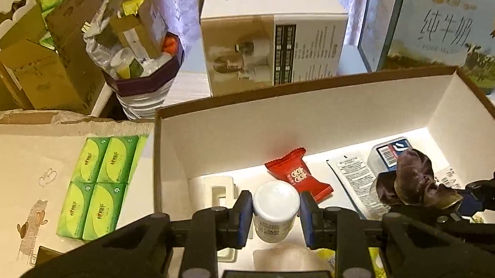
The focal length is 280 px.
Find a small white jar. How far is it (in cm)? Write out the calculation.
Position in the image: (275, 212)
Opposite edges: (254, 211), (298, 211)
Size in the image = 298 - 254 = 44 px
True size: about 2.1 cm
Distance = focal length * true size / size in the image = 280 * 2.1 / 44 = 13.4 cm
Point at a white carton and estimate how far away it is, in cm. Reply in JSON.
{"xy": [273, 32], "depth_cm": 31.5}
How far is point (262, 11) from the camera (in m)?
0.301
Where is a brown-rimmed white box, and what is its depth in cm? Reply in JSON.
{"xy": [303, 117], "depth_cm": 27.5}
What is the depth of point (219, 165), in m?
0.301
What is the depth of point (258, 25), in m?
0.304
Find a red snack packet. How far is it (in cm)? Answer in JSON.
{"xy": [299, 174], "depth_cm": 28.7}
